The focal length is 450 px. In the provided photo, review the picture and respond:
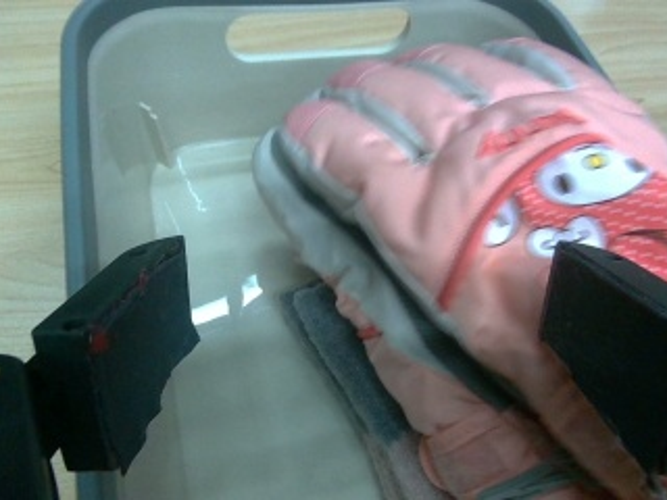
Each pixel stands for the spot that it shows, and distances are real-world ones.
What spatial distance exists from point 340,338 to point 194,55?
0.433 feet

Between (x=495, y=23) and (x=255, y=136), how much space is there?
0.417 feet

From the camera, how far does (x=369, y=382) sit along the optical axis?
175 millimetres

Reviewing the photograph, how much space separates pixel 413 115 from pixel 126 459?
0.358 feet

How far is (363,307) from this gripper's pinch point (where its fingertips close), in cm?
1.6

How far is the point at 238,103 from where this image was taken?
216mm

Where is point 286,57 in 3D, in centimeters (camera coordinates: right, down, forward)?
(-2.1, -8.8, 20.4)

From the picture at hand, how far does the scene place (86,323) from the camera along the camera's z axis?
63mm

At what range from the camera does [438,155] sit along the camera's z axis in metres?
0.122

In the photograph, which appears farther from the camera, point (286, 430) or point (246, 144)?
point (246, 144)

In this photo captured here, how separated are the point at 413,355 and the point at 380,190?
0.044m

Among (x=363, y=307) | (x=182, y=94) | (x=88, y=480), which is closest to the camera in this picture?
(x=88, y=480)

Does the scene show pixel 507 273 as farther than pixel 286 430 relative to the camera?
No

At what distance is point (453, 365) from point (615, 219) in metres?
0.048

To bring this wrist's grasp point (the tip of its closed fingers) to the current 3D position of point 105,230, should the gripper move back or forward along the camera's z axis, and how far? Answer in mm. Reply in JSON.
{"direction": "forward", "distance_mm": 19}

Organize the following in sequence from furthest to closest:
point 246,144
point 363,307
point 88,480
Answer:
1. point 246,144
2. point 363,307
3. point 88,480

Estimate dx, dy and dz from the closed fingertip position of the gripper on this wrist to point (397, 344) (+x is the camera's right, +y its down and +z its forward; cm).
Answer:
(0.9, 1.8, 0.6)

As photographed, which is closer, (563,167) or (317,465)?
(563,167)

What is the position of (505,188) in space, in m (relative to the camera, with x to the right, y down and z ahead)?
(0.041, -0.015, 0.109)

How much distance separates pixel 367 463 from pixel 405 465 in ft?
0.077

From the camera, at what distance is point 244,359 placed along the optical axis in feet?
0.619

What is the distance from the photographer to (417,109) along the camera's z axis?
13.1 centimetres

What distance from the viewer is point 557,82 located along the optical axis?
0.418ft

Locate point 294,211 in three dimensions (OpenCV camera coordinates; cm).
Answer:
(-1.2, -1.2, 14.0)

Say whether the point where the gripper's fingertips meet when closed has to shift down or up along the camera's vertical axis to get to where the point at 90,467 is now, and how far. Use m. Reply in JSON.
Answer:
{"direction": "down", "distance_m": 0.026}

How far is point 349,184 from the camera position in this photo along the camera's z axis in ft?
0.410

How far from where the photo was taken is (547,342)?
3.57 inches
